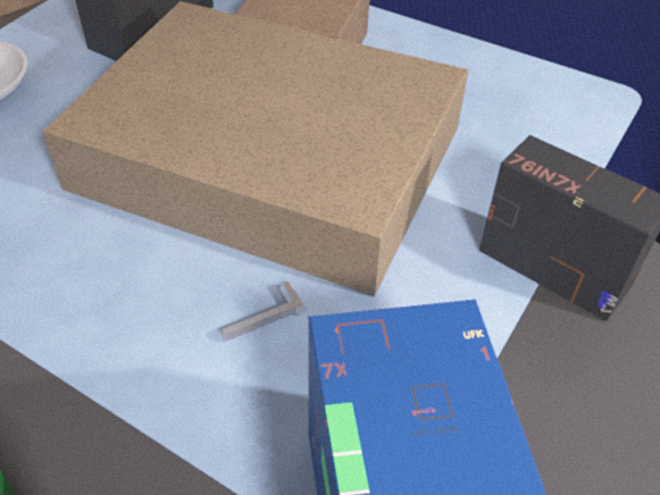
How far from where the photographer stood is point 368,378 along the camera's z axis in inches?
10.57

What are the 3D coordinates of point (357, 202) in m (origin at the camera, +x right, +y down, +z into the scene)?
(0.014, -0.023, 0.395)

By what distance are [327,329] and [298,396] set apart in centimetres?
10.0

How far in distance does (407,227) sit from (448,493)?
222 mm

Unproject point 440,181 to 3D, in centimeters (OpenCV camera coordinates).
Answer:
(6.9, -4.2, 47.9)

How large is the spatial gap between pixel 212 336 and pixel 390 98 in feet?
0.588

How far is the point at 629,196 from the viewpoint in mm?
372

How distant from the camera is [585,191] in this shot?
14.73 inches

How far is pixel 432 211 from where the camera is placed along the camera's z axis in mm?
460

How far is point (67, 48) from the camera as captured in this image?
573 millimetres

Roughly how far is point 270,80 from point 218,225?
0.104 meters

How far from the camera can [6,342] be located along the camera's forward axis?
38.9cm

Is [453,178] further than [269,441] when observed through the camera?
Yes

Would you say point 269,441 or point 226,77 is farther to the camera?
point 226,77

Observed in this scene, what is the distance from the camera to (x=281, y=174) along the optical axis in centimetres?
40.9

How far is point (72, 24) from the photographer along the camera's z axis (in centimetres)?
59.6
